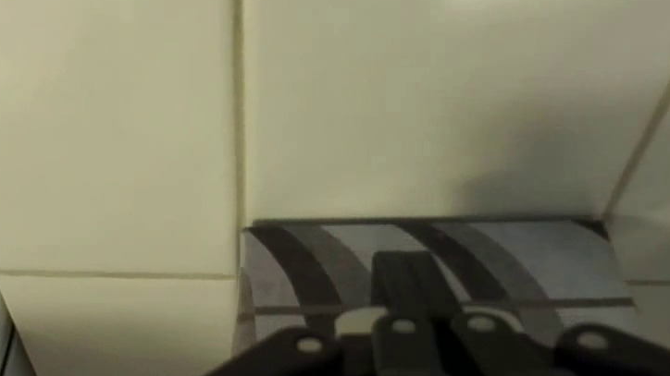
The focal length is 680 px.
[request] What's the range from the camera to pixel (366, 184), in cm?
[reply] 21.1 cm
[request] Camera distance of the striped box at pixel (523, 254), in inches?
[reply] 8.3 in
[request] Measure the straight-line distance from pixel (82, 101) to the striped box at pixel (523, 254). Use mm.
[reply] 137 mm
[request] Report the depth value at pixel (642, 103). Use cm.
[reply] 19.4 cm
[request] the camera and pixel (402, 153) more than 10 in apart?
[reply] nope
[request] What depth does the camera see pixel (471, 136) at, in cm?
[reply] 20.0 cm
